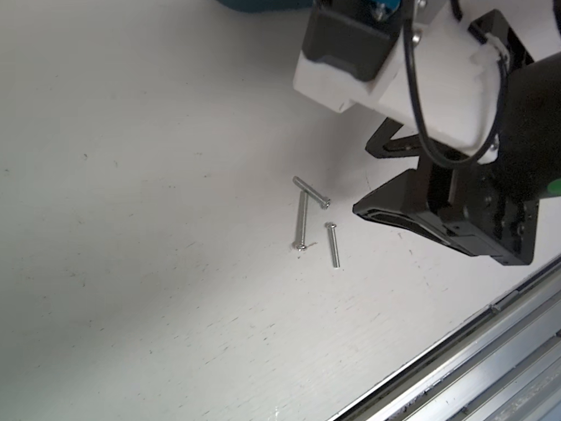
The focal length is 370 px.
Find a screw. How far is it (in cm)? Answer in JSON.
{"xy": [330, 225], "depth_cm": 29.8}
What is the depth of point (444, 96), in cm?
14.3
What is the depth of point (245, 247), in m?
0.281
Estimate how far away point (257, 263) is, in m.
0.282
